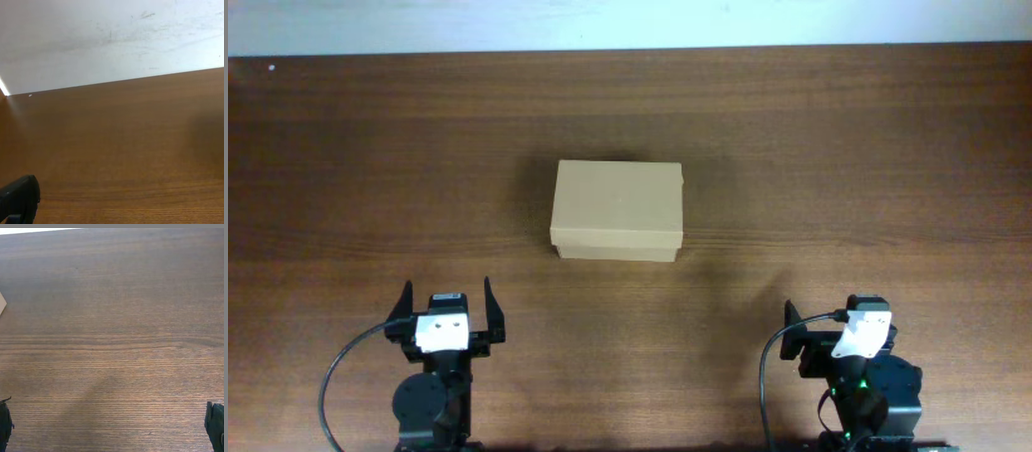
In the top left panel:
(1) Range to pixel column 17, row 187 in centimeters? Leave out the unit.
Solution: 8.4
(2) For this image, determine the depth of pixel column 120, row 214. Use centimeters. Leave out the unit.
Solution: 26.0
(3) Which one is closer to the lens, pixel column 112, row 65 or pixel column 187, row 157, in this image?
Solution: pixel column 187, row 157
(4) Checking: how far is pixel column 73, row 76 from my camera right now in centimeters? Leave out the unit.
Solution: 66.6
